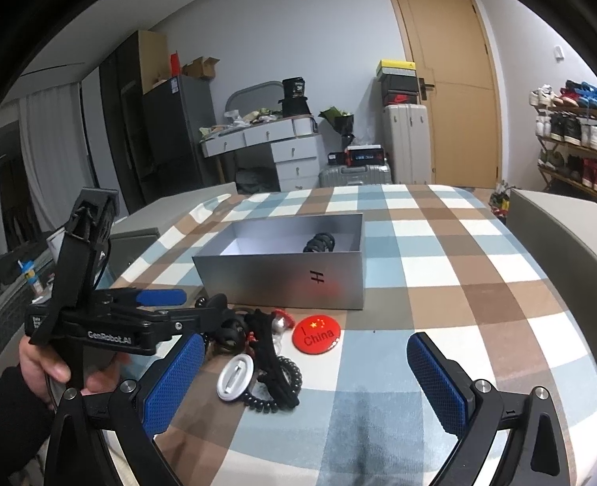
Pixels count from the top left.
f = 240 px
What's the 3D distance the spot at (513, 270) to the spot at (440, 398) in millimetres?
Answer:
267 mm
Give me the depth of the spot at (340, 165). Measure in millimetres.
Answer:
1577 mm
Depth reading at the spot at (329, 80) in millimetres?
Answer:
1785 mm
Give me the direct distance from the spot at (324, 335) to the spot at (340, 165). Measure in millimetres.
Answer:
1531 mm
In this image, which is closer: the spot at (324, 335) or the spot at (354, 454)?
Answer:
the spot at (354, 454)
Find the distance between the spot at (424, 122) and the camera. Measure in millimetres.
Answer:
1357 mm
Camera distance of the spot at (513, 270) in millimetres?
Answer:
216 mm
Please give distance of the spot at (329, 80) from the spot at (424, 122). Measure in millimetres.
Answer:
932 mm
